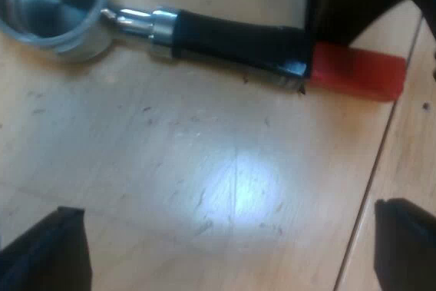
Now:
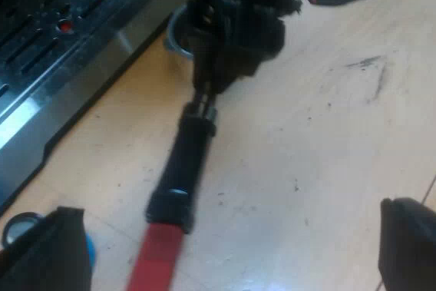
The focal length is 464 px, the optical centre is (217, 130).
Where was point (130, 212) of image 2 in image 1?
[27, 159]
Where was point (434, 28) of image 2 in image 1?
out of view
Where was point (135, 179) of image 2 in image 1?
[21, 112]
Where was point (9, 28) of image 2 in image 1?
out of view
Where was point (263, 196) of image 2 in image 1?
[203, 97]
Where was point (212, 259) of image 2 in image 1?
[153, 195]
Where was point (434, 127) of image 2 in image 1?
out of view
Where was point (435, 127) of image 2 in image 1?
out of view
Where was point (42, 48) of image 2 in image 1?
out of view
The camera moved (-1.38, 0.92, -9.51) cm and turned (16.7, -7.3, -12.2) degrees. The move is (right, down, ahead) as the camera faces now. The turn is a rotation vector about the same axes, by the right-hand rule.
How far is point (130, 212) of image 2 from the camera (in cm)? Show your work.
In image 1: (27, 159)
Lens distortion: small
Without the rotation = (27, 159) rotated by (-16.7, 7.3, 12.2) degrees = (69, 260)
Parallax in x = 69 − 130 = -61 px
Pixels from centre = 69 − 217 = -148 px
Depth = (focal length × move right − pixels from centre × move ahead) / parallax = (464 × (-1.38) − (-148) × (-9.51)) / (-61) = (-640.32 − 1407.48) / (-61) = -2047.8 / (-61) = 33.6 cm
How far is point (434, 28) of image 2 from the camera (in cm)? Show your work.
In image 1: out of view, so can't triangulate
Depth by eye ≈ 42.2 cm
